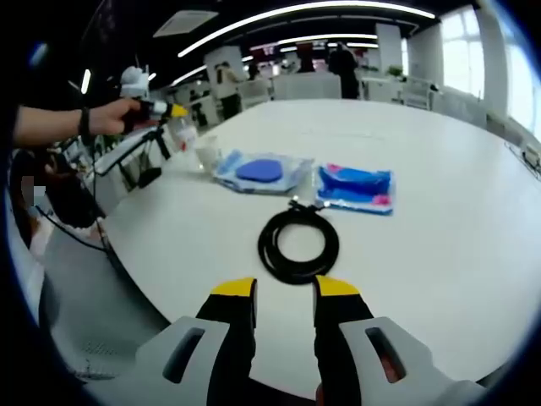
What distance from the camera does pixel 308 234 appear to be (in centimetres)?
24.2

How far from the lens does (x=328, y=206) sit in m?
0.273

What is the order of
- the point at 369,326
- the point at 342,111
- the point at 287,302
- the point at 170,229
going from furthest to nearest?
the point at 342,111 > the point at 170,229 > the point at 287,302 > the point at 369,326

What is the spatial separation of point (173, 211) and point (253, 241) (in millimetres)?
209

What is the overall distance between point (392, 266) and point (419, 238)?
67 millimetres

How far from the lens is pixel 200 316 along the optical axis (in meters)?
0.055

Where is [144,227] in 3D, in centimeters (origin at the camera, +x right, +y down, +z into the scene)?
(-29.7, 6.4, 31.1)

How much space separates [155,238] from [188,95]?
5.047 m

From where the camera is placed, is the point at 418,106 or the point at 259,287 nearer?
the point at 259,287

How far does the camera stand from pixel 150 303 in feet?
0.580

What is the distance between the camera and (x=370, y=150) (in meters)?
0.388

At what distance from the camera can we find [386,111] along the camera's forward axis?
0.654 meters

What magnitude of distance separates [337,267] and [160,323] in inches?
9.73

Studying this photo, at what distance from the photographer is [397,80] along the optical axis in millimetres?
2213

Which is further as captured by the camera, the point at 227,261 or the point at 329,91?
the point at 329,91

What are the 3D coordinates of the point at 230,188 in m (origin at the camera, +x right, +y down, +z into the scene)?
(-0.101, -0.021, 0.361)

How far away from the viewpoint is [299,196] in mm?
305

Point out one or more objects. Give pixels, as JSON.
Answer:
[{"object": "coiled black cable", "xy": [297, 242]}]
